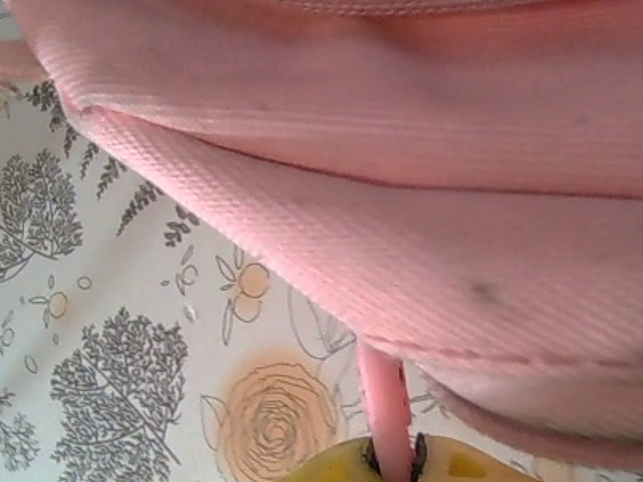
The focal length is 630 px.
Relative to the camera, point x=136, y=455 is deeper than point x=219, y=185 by 0.127 meters.
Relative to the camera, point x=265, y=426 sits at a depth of 0.177 meters.
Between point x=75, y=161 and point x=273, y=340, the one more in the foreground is point x=273, y=340.
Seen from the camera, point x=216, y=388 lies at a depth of 0.188 meters.
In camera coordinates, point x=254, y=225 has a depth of 0.068 meters.
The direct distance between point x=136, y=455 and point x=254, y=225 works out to 0.153 meters.
